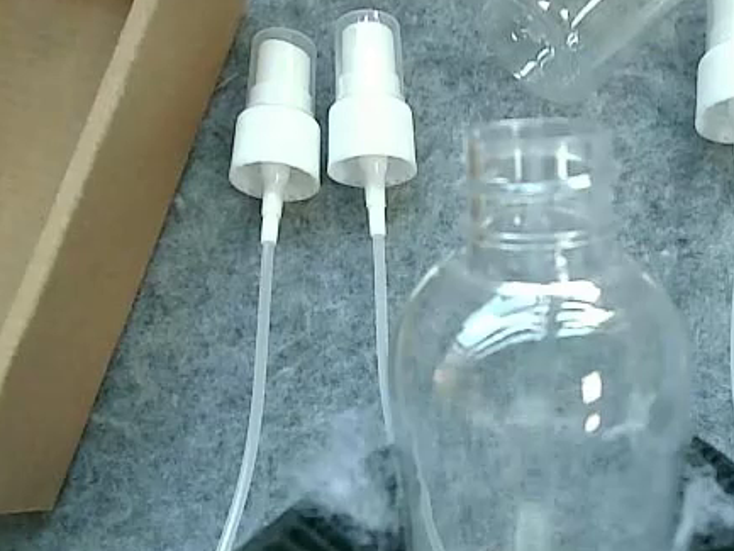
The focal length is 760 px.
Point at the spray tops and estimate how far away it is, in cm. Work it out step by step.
Position in the image: (368, 102)
Endpoints: (365, 9), (373, 187)
Span in the image = √((373 - 365)² + (187 - 9)²) = 178 px
True span ≈ 4.6 cm
Depth = focal length × true span / span in the image = 760 × 4.6 / 178 = 19.6 cm
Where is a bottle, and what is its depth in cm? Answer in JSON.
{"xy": [544, 458], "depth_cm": 10.9}
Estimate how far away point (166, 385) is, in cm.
20.3
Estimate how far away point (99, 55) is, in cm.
22.0
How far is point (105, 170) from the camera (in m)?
0.17
